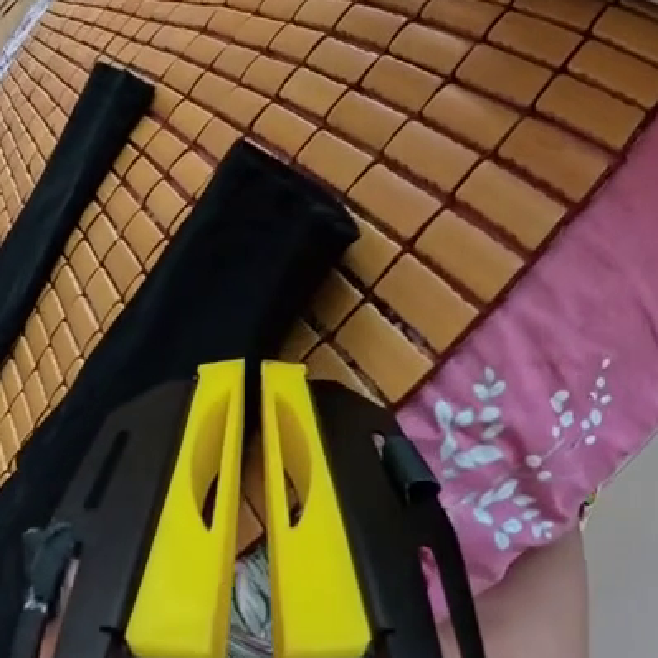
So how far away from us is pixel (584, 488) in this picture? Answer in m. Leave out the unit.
0.167
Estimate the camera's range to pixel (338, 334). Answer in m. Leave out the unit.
0.194
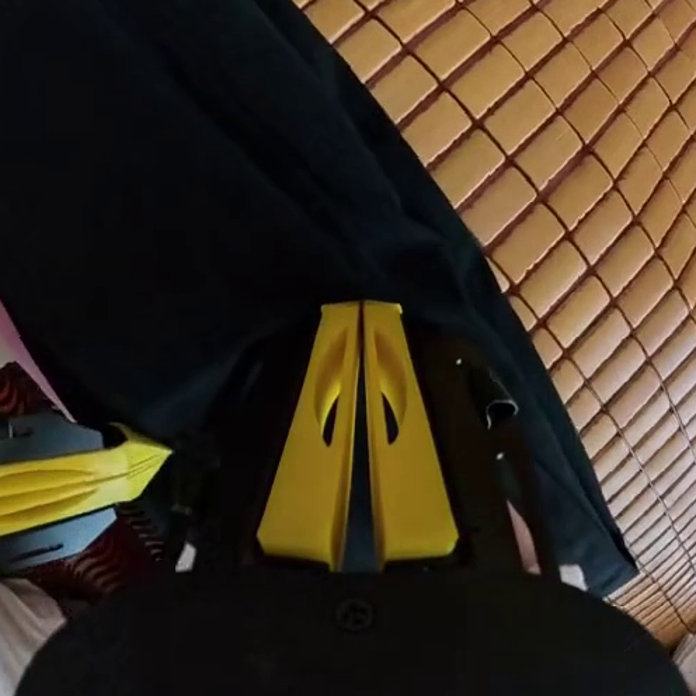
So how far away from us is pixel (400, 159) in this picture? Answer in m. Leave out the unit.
0.170
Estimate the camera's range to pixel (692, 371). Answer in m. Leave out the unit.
0.221
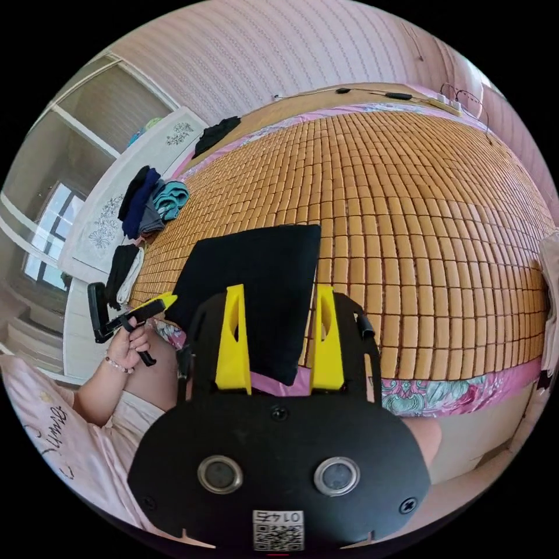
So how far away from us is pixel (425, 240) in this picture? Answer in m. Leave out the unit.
0.190
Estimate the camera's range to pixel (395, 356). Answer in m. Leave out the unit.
0.168
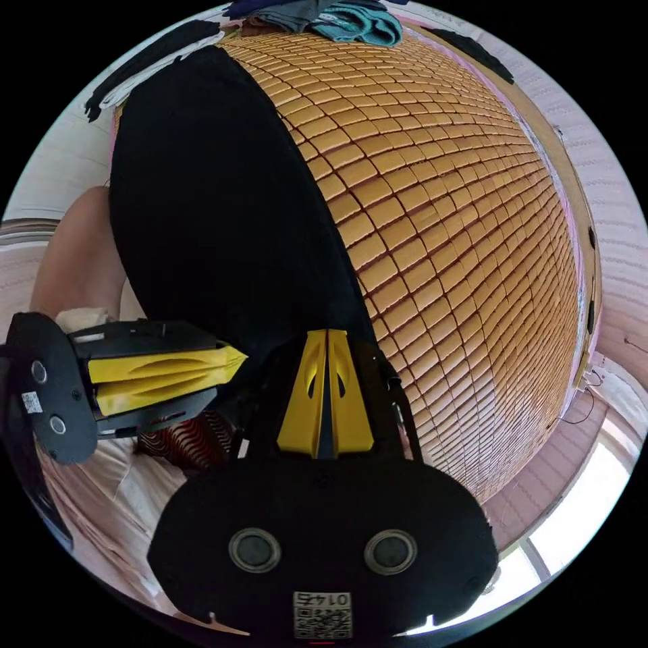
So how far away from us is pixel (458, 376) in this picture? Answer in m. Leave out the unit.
0.236
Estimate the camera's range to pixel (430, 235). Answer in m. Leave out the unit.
0.181
